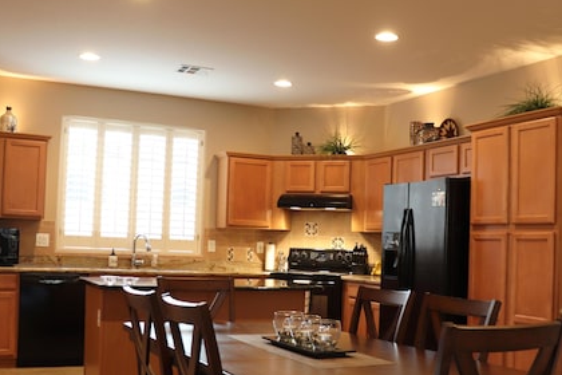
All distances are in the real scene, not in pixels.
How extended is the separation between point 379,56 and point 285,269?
9.59 feet

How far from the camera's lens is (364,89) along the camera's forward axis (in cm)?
703

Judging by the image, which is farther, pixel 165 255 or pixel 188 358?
pixel 165 255

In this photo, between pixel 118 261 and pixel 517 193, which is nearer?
pixel 517 193

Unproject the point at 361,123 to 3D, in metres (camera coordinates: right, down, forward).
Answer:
(0.93, -0.72, 7.93)

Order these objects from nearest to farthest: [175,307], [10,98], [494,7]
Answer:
[175,307] < [494,7] < [10,98]

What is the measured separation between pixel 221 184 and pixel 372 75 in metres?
2.26

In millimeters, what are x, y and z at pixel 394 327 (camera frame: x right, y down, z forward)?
(561, 694, 3401)

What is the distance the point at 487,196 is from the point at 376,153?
2.30m

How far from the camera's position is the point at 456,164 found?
238 inches

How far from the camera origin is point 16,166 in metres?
6.82

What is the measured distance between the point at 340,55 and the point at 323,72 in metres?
0.61

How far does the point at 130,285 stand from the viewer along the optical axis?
4.33 m

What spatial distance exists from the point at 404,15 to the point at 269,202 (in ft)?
11.4

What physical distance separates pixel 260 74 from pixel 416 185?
6.07ft

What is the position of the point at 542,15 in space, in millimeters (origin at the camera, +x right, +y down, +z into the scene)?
(1759, -1156, 4649)

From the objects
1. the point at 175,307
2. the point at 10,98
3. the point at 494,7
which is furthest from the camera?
the point at 10,98

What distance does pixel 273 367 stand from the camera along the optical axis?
2.34 m

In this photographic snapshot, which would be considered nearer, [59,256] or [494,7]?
[494,7]

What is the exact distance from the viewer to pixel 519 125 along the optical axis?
5.01m

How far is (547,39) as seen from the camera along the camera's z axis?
515 centimetres

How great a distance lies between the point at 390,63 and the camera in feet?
19.8

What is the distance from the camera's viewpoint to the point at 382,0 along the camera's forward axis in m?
4.54
